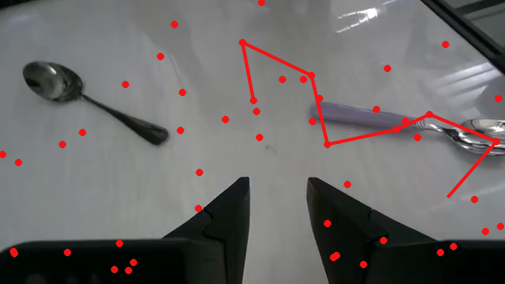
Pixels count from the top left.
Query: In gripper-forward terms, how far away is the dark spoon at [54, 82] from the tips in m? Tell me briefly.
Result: Estimated 0.197 meters.
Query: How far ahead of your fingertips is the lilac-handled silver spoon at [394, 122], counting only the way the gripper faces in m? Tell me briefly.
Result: Around 0.117 meters to go.
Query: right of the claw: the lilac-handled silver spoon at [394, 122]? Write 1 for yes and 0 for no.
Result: 1
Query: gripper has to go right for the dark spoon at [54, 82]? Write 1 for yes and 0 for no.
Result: 0
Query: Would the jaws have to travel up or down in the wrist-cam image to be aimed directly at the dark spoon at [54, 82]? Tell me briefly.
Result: Looks like up.
